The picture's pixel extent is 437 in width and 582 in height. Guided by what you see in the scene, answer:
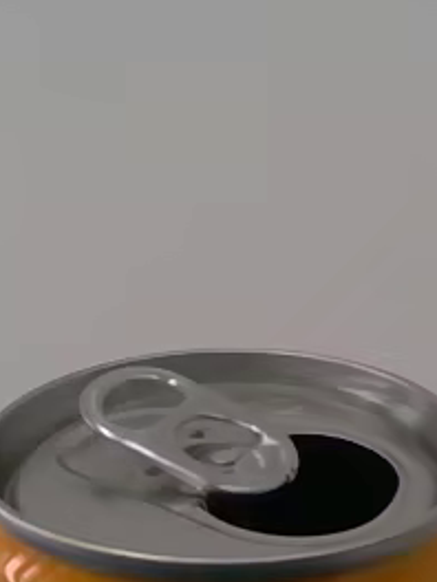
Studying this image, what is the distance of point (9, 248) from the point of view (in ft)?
0.668

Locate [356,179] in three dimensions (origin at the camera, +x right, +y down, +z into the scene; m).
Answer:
(0.028, -0.022, 0.177)

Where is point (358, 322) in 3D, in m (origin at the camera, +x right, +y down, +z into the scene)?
(0.030, 0.007, 0.183)

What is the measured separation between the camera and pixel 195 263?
191 millimetres

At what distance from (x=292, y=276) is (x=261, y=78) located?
4.1 centimetres

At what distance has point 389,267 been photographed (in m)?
0.179

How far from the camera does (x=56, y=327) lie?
0.204m

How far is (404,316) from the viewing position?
0.589 feet

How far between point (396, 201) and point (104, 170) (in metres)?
0.064

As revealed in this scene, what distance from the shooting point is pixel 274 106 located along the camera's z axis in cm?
18.0

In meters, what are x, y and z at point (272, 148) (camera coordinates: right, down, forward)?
(0.011, -0.029, 0.181)

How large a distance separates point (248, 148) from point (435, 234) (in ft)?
0.139

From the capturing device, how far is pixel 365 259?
0.590 ft

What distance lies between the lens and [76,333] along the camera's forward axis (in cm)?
20.3

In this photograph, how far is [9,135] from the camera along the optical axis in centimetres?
19.8
